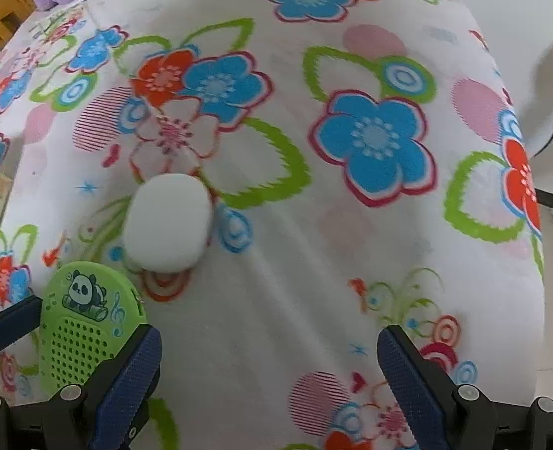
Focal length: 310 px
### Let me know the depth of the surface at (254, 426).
~12.9 centimetres

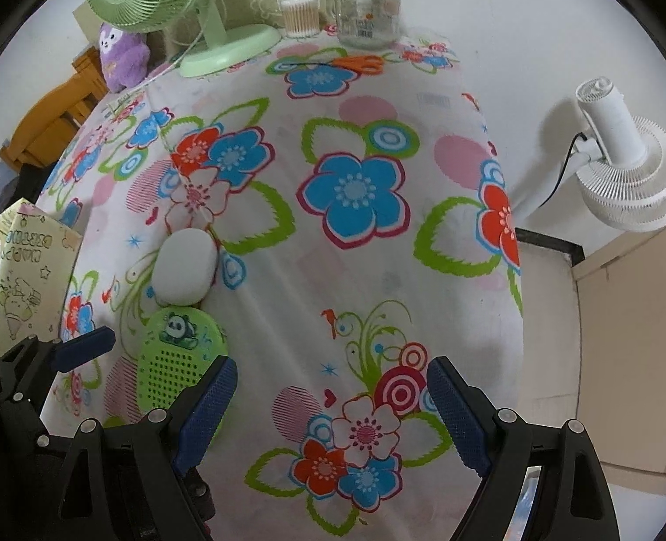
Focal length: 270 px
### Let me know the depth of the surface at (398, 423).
~13.5 centimetres

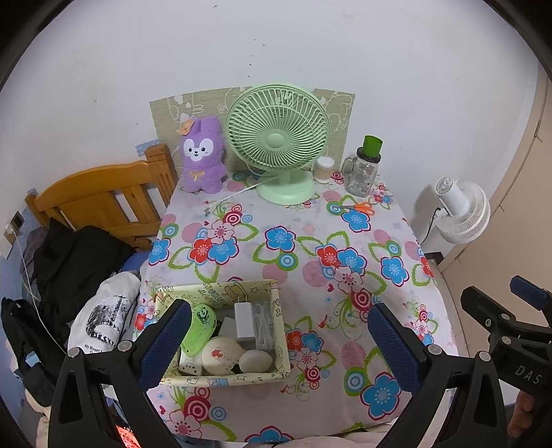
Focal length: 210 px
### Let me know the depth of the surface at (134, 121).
~46.8 centimetres

